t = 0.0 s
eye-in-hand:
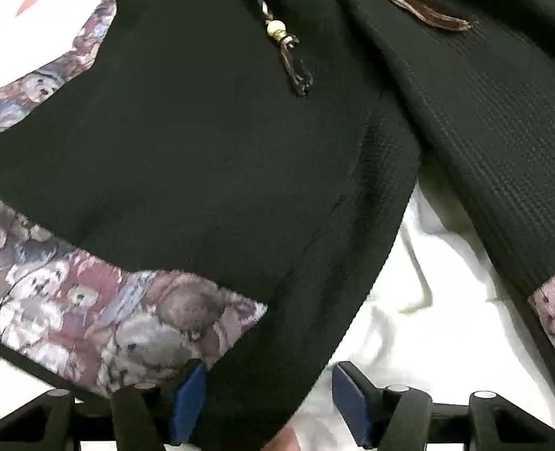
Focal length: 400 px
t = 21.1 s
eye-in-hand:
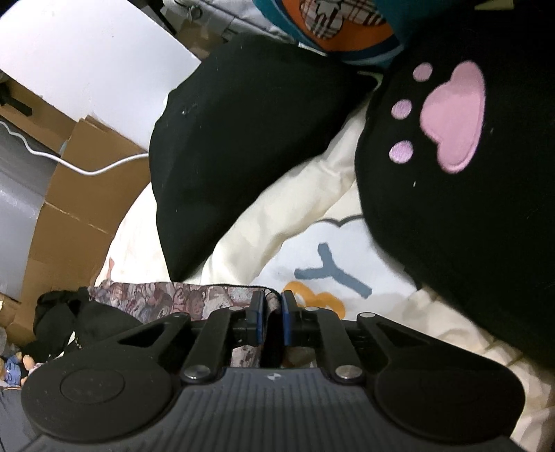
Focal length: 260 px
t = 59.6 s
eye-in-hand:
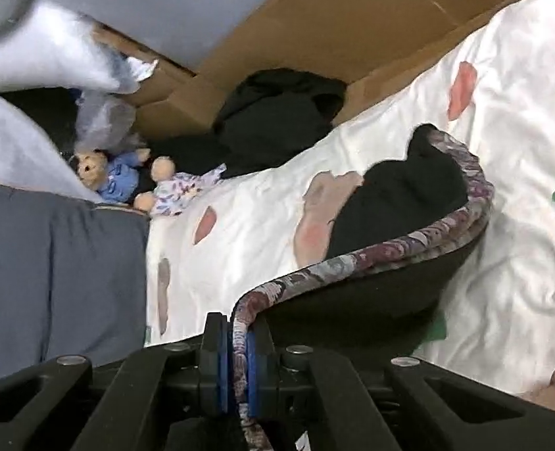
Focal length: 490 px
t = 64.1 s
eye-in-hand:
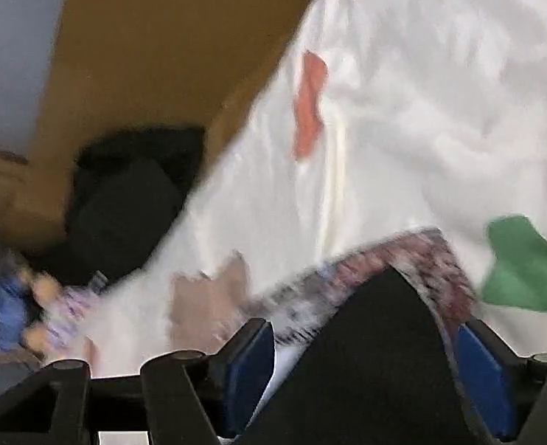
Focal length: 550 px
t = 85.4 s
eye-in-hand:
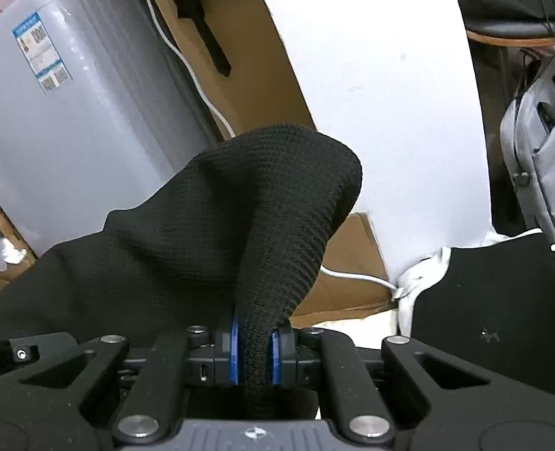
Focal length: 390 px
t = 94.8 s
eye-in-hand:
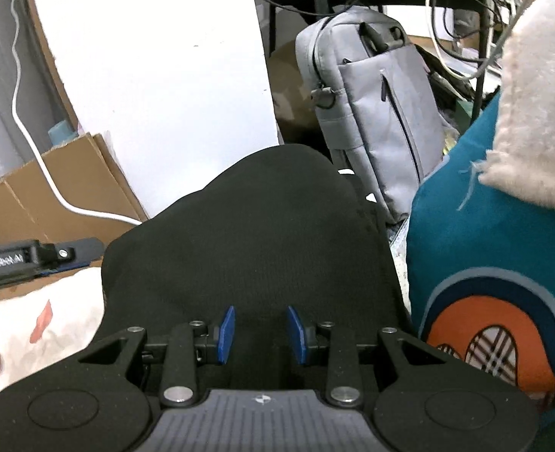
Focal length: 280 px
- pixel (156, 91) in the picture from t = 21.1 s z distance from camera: 39.2 cm
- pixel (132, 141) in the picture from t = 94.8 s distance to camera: 30.1 cm
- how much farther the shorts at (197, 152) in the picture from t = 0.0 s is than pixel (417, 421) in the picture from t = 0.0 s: 15.0 cm
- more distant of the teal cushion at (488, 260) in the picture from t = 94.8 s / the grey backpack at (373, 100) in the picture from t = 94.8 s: The grey backpack
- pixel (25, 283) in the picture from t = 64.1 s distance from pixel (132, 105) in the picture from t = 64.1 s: 58.0 cm
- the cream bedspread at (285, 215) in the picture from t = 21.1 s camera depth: 20.5 cm
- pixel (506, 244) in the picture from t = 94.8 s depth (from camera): 10.6 cm
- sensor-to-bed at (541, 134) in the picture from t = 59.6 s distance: 44.2 cm
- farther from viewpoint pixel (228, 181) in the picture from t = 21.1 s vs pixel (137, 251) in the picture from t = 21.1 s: Pixel (137, 251) in the picture from t = 21.1 s
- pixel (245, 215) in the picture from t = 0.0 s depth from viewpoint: 19.8 cm
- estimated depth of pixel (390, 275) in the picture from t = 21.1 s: 15.6 cm
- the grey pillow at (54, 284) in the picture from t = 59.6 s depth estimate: 99.3 cm
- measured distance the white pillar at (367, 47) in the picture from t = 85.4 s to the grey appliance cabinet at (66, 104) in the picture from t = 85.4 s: 51.5 cm
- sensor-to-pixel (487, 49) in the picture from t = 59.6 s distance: 53.4 cm
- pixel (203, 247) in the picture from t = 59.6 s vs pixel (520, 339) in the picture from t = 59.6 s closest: Pixel (520, 339) in the picture from t = 59.6 s
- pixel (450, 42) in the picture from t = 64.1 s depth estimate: 25.3 cm
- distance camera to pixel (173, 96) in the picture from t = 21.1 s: 35.7 cm
